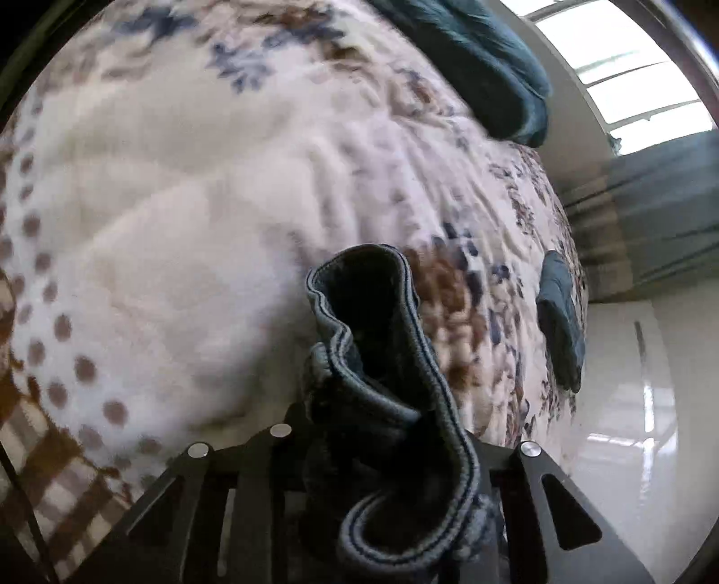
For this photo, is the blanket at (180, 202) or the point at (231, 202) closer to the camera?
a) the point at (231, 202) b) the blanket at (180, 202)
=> b) the blanket at (180, 202)
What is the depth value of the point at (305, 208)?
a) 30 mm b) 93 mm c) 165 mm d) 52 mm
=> c) 165 mm
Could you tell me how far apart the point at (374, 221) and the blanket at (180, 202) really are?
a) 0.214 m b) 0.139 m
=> b) 0.139 m
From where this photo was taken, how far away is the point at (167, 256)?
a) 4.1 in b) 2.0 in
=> a) 4.1 in
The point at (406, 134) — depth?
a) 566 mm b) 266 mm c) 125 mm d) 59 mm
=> b) 266 mm
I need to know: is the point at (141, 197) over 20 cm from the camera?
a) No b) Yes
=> a) No
